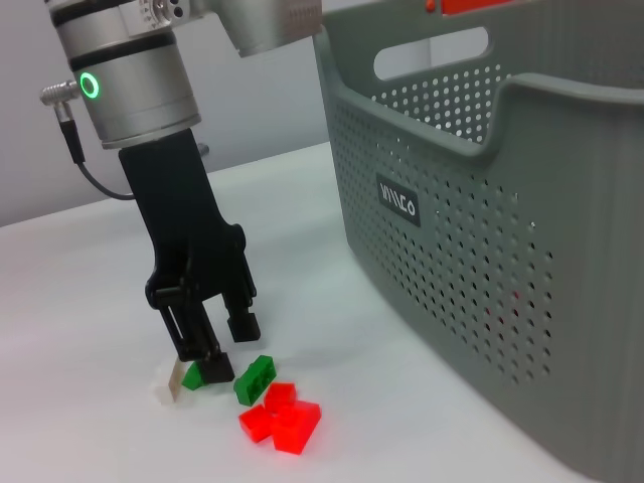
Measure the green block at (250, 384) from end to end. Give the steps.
True size ≈ 3.3 cm
Edges: (238, 398), (272, 362)
Size in the image = sqrt((272 - 238)^2 + (398 - 362)^2) = 50 px
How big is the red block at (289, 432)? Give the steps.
True size ≈ 3.1 cm
Edges: (279, 450), (306, 402)
Size in the image = sqrt((306 - 279)^2 + (450 - 402)^2) = 55 px
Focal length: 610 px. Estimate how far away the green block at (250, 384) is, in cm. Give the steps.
Distance = focal length * true size / size in the image = 610 * 3.3 / 50 = 40.3 cm
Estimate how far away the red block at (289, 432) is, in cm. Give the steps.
Distance = focal length * true size / size in the image = 610 * 3.1 / 55 = 34.4 cm
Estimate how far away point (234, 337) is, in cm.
42.5
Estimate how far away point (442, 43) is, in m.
0.831
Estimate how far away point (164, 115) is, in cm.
32.8
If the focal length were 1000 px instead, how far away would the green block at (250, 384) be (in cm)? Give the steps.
Distance = focal length * true size / size in the image = 1000 * 3.3 / 50 = 66.0 cm
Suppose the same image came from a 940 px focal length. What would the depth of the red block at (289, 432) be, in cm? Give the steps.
Distance = focal length * true size / size in the image = 940 * 3.1 / 55 = 53.0 cm
